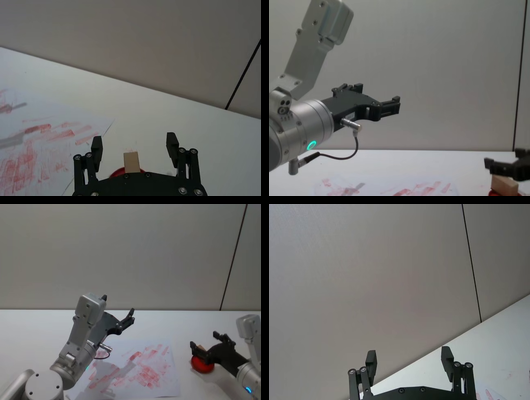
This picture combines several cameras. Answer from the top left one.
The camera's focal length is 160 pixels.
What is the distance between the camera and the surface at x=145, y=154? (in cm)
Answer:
25.9
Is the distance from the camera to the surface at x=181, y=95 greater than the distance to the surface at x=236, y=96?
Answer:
Yes.
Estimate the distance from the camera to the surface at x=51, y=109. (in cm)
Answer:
33.0
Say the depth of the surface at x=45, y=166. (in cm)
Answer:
23.2
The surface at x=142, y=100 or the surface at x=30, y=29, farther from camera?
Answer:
surface at x=30, y=29
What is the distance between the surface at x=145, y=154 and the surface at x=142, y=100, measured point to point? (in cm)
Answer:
13.7
